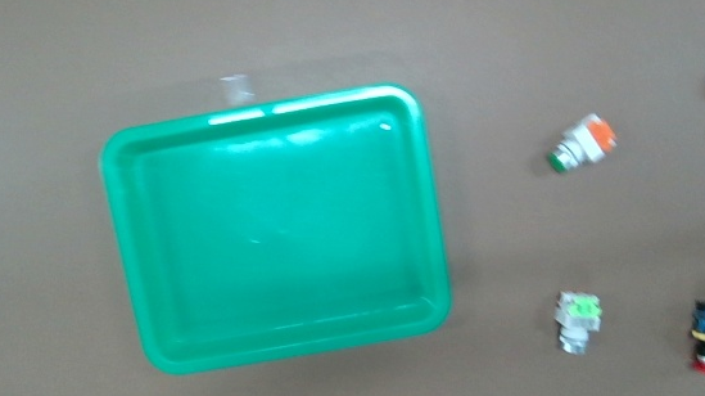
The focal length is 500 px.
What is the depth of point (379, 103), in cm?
51.2
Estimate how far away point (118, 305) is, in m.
0.551
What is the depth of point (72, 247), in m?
0.542
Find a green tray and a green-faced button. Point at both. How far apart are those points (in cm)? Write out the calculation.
Green tray: pixel (271, 223), depth ~ 54.0 cm
Green-faced button: pixel (578, 318), depth ~ 53.5 cm
Difference in the image plane ~ 34.7 cm
Depth difference = 54.0 - 53.5 = 0.5 cm
Straight-line distance = sqrt(difference in the image plane**2 + depth difference**2) = sqrt(34.7**2 + 0.5**2) = 34.7 cm
